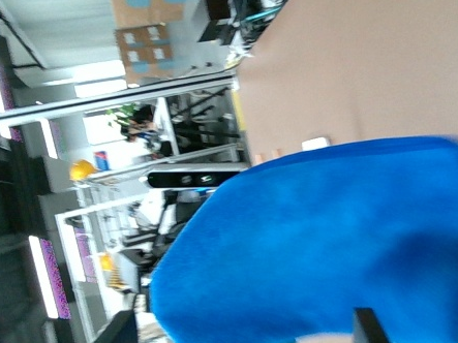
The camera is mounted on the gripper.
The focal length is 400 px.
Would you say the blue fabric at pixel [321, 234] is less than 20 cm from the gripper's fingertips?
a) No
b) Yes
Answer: b
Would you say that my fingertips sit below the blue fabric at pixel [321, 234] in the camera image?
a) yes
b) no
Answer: a
